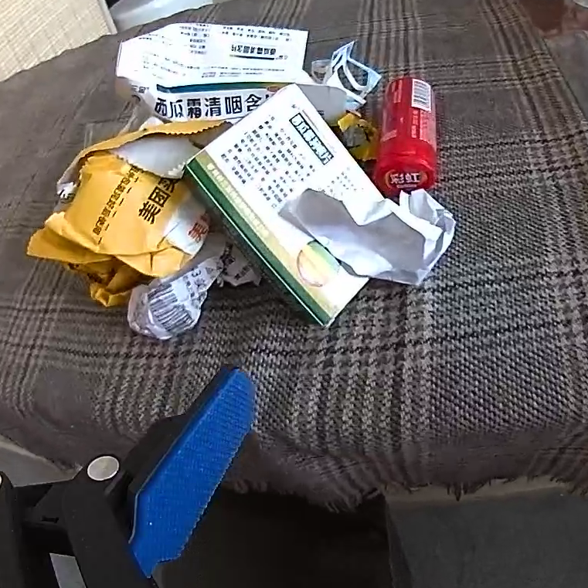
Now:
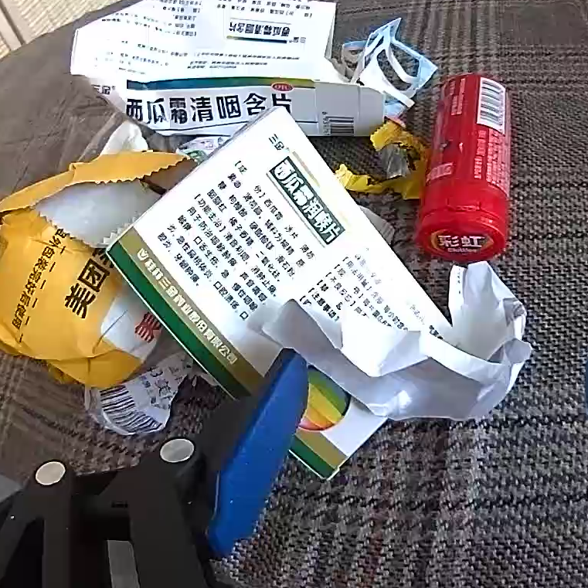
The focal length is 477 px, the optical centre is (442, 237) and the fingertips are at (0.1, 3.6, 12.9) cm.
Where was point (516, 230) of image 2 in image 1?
[442, 175]
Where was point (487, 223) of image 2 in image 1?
[423, 163]
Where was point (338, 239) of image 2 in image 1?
[330, 162]
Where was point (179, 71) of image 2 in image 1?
[195, 79]
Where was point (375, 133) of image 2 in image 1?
[340, 120]
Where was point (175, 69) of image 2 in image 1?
[192, 78]
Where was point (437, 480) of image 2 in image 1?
[402, 327]
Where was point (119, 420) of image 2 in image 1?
[161, 317]
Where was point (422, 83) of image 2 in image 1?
[370, 88]
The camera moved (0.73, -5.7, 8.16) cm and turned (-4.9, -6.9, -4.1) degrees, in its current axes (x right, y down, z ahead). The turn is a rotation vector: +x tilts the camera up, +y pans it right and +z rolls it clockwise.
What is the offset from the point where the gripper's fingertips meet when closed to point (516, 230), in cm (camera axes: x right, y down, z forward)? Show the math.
In image 1: (442, 175)
Lens distortion: small
With the camera's turn undone = (442, 175) rotated by (4.9, 6.9, 4.1) degrees = (506, 135)
Shift in y = 135 - 230 = -95 px
Pixels from centre = 135 - 237 = -102 px
Depth = (focal length * move down - pixels from centre * move ahead) / shift = (477 * (-5.7) - (-102) * 8.16) / (-95) = (-2718.9 - (-832.32)) / (-95) = -1886.58 / (-95) = 19.9 cm
Right of the camera = (x - centre x) * depth / focal length = (516 - 442) * 19.9 / 477 = 3.1 cm
Down from the camera = (y - centre y) * depth / focal length = (230 - 237) * 19.9 / 477 = -0.3 cm
Offset = (right, down, depth) - fingertips = (3.1, -0.3, 19.9) - (0.1, 3.6, 12.9) = (3.0, -3.9, 7.0) cm
Between the fingers? no
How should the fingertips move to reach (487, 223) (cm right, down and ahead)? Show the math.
In image 1: (423, 163)
Lens distortion: small
With the camera's turn undone = (423, 163) rotated by (4.9, 6.9, 4.1) degrees = (488, 121)
Shift in y = 121 - 223 = -102 px
Pixels from centre = 121 - 237 = -116 px
Depth = (focal length * move down - pixels from centre * move ahead) / shift = (477 * (-5.7) - (-116) * 8.16) / (-102) = (-2718.9 - (-946.56)) / (-102) = -1772.34 / (-102) = 17.4 cm
Right of the camera = (x - centre x) * depth / focal length = (487 - 442) * 17.4 / 477 = 1.6 cm
Down from the camera = (y - centre y) * depth / focal length = (223 - 237) * 17.4 / 477 = -0.5 cm
Offset = (right, down, depth) - fingertips = (1.6, -0.5, 17.4) - (0.1, 3.6, 12.9) = (1.5, -4.1, 4.5) cm
Between the fingers? no
